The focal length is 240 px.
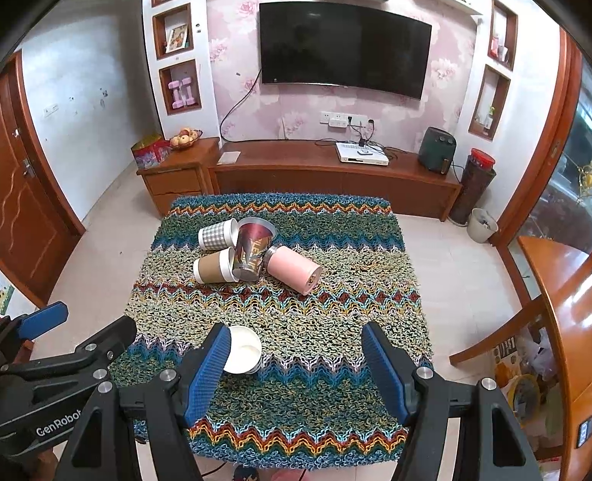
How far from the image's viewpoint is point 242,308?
439 millimetres

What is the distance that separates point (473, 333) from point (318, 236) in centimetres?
118.9

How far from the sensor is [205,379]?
7.4 cm

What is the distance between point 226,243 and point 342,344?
12.41 inches

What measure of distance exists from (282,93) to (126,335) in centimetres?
166.7

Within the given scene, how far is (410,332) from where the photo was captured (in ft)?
1.298

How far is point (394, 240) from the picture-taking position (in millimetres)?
559

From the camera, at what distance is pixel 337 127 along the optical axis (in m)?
1.570

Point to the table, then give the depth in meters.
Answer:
(278, 450), 0.260 meters

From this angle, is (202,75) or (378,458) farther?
(202,75)

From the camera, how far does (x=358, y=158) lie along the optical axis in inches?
54.71

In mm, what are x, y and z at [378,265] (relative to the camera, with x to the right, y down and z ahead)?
(185, 53, 508)

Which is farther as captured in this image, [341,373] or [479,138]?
[479,138]

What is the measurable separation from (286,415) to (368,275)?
32.3 centimetres

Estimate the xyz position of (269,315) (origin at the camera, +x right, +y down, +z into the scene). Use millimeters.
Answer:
(-50, 140, 428)

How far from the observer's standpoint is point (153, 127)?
2.470 m

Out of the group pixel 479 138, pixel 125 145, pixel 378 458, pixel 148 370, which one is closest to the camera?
pixel 378 458

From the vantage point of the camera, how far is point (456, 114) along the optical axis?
131.7 centimetres
